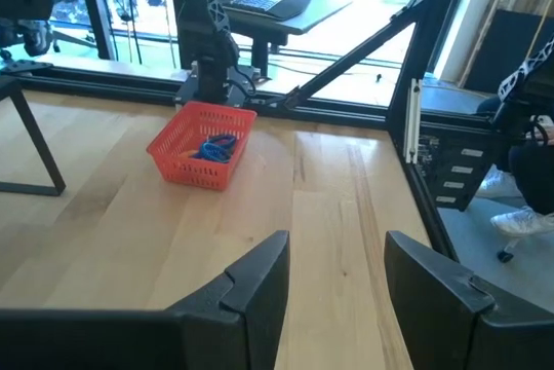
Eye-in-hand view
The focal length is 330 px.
Input: For my lab report, what is the width of the red basket located at [201, 121] (inches)?
Output: approximately 4.7 inches
